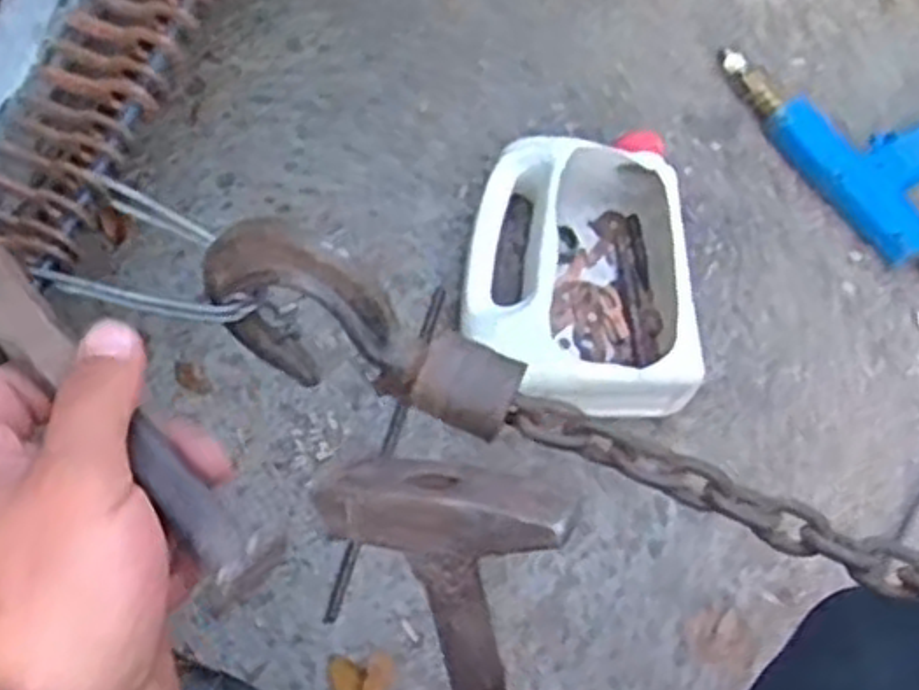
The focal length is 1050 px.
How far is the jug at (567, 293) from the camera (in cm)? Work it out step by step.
Endpoints: (582, 138), (582, 412)
True span ≈ 22.2 cm
Span in the image = 412 − 138 = 274 px
Depth = focal length × true span ÷ span in the image = 1050 × 22.2 ÷ 274 = 85.1 cm
